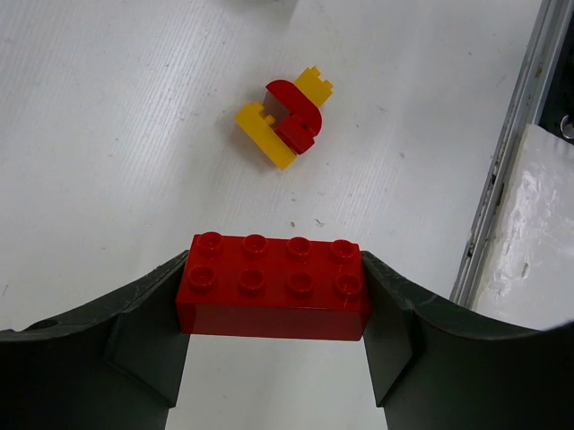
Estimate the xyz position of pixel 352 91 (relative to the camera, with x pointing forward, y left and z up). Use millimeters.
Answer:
(365, -66, 134)

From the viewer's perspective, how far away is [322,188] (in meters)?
0.360

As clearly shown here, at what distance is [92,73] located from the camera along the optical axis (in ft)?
0.984

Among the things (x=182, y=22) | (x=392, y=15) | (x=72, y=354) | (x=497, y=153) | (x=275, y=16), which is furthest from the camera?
(x=497, y=153)

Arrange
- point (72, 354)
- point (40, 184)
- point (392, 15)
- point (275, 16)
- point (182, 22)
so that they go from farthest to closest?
point (392, 15), point (275, 16), point (182, 22), point (40, 184), point (72, 354)

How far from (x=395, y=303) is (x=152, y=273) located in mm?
77

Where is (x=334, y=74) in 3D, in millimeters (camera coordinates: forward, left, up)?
(359, -46, 149)

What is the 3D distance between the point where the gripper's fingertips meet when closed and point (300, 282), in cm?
3.4

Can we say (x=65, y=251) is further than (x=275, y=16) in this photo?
No

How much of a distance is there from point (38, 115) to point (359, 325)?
31.6 centimetres

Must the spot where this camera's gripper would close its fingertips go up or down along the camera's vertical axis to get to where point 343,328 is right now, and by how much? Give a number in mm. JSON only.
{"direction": "down", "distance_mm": 20}

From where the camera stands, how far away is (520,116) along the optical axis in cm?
42.7

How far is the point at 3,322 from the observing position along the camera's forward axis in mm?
288

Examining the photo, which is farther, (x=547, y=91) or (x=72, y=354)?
(x=547, y=91)

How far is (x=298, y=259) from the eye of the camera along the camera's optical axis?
0.412 ft

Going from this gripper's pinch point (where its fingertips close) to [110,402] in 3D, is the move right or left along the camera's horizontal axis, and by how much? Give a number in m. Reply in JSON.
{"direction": "left", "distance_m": 0.033}

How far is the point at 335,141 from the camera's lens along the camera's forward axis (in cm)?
36.2

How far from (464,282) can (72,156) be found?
428 millimetres

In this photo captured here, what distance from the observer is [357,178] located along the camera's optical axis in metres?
0.370

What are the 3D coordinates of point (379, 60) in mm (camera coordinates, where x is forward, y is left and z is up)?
(372, -96, 170)

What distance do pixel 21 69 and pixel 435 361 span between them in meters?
0.364

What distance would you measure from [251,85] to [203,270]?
10.37 inches

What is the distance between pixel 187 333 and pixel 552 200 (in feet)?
1.609

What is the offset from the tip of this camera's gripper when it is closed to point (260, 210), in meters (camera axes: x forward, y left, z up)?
(0.194, 0.023, 0.025)

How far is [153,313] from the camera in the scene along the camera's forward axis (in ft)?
0.321

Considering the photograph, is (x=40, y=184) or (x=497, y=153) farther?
(x=497, y=153)

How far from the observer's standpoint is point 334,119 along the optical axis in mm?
361
